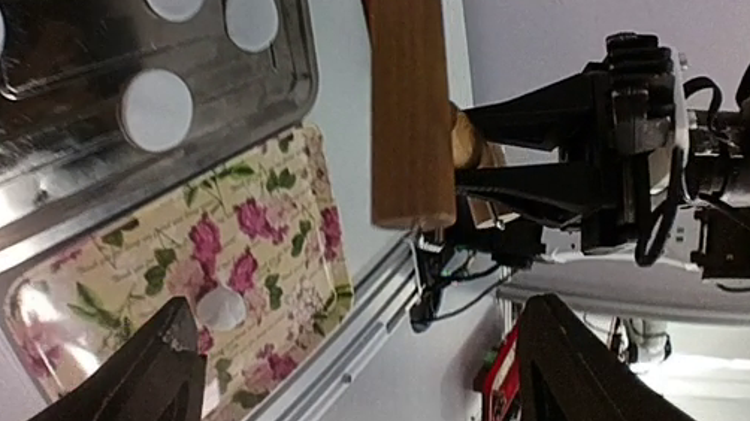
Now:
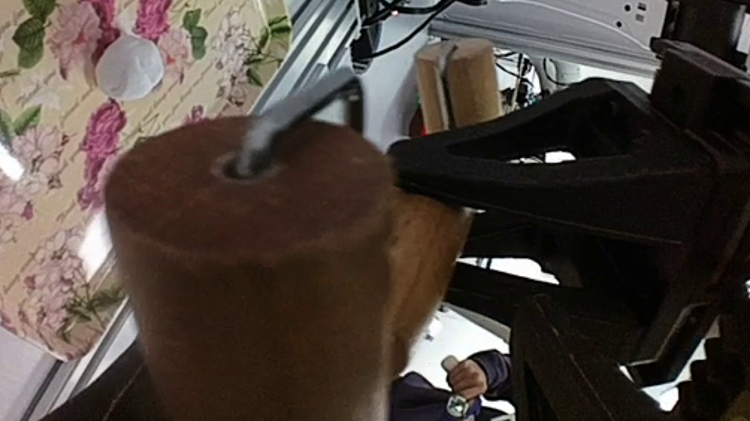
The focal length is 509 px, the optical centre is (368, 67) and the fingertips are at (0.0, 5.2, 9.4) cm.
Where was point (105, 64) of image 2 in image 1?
[204, 303]
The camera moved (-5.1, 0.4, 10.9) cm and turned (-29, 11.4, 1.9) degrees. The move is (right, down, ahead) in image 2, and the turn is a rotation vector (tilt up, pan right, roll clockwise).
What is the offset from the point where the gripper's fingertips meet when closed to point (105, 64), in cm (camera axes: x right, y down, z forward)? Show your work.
Match in image 1: (204, 303)
Lens distortion: too large to triangulate
Depth by eye ≈ 23.3 cm
Right of the camera ≈ -13.2 cm
Down from the camera ≈ -0.1 cm
From the fingertips = (right, down, depth) - fingertips = (-13.2, -0.1, 23.3) - (0.0, 5.2, 9.4) = (-13.2, -5.3, 13.9) cm
Would closing now pinch that exact spot? no
